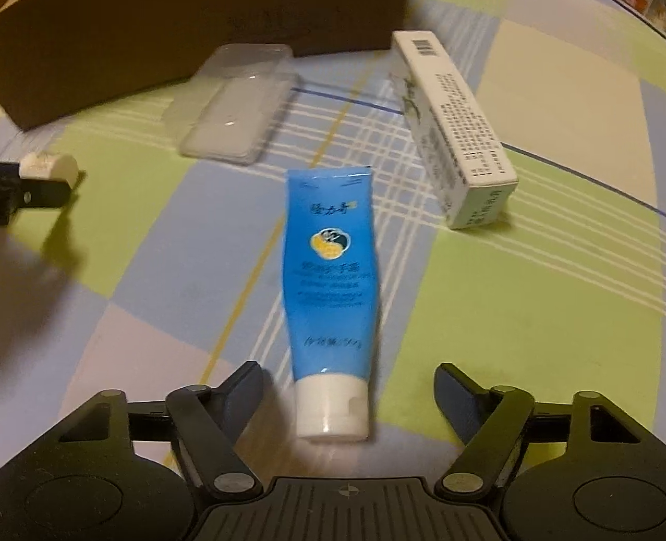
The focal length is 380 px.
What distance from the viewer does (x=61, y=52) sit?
199mm

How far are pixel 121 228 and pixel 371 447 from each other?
0.589 ft

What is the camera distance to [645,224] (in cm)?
19.1

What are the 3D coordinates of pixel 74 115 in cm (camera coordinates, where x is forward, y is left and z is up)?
(25.5, 21.7, 13.0)

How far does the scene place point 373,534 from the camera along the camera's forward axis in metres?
0.046

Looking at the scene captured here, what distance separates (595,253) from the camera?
7.27 inches

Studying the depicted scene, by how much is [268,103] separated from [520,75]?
18.9cm

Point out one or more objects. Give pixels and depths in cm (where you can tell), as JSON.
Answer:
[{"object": "blue tube", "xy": [331, 282], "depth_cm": 17.1}, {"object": "white carton", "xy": [459, 125], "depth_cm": 17.4}, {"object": "clear plastic case", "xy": [234, 105]}, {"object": "brown box", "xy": [167, 5], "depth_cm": 19.5}, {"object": "checked tablecloth", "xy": [532, 308], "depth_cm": 17.4}]

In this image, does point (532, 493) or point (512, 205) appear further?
point (512, 205)

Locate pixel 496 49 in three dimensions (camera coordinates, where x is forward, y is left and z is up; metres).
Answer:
(0.260, -0.130, 0.180)

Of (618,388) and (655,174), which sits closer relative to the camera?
(618,388)

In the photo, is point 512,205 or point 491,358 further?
point 512,205

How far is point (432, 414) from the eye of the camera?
0.156 m

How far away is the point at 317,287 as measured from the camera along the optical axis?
0.170 meters

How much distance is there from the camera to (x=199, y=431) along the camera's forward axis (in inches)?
2.97

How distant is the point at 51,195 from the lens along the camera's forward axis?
0.612 feet

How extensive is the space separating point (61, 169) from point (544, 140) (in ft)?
1.030

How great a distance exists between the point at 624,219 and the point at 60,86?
415 millimetres
